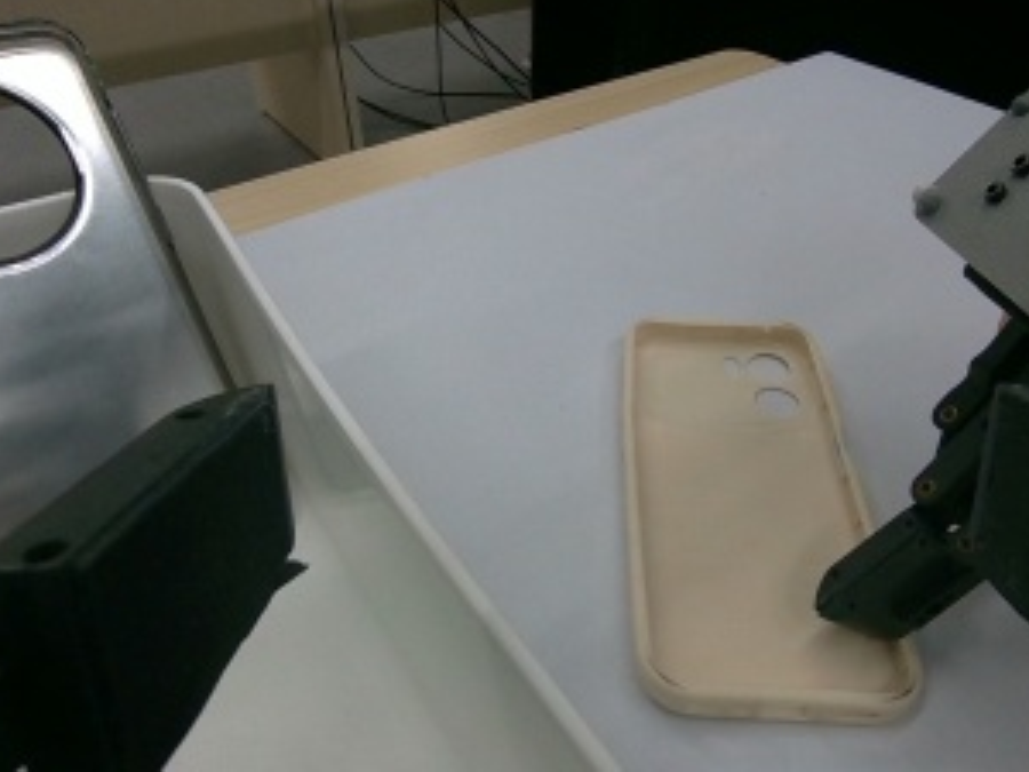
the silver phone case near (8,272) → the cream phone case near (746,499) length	24.1 centimetres
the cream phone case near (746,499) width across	8.3 centimetres
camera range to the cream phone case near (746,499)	26.6 centimetres
